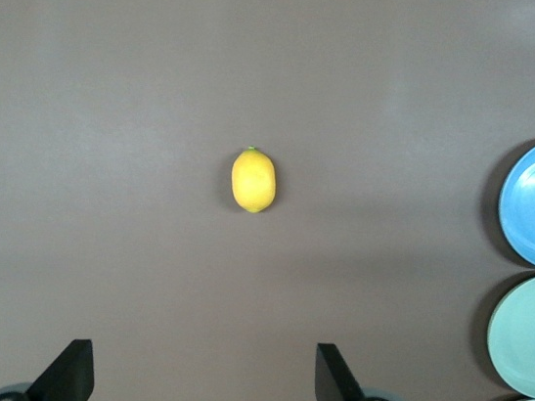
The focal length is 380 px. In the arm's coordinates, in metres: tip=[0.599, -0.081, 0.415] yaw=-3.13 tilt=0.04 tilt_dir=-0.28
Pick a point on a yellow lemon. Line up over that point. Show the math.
Yellow lemon: at (252, 167)
Going straight down, the gripper lands at: (232, 237)
Gap right in the picture ≈ 0.031 m
Gap up in the picture ≈ 0.103 m
Picture right, in the arm's axes = (cos(yaw), sin(yaw)) = (cos(-3.13), sin(-3.13)) = (-1.000, -0.012)
Picture up, in the arm's axes = (-sin(yaw), cos(yaw)) = (0.012, -1.000)
Move = gap right × picture right + gap up × picture up = 0.031 × (-1.000, -0.012) + 0.103 × (0.012, -1.000) = (-0.030, -0.103) m
Goal = tip + move = (0.599, -0.081) + (-0.030, -0.103) = (0.569, -0.184) m
Distance to move = √((-0.030)² + (-0.103)²) = 0.107 m
Lined up before the move (within 0.02 m)? 0.107 ≥ 0.02, so no
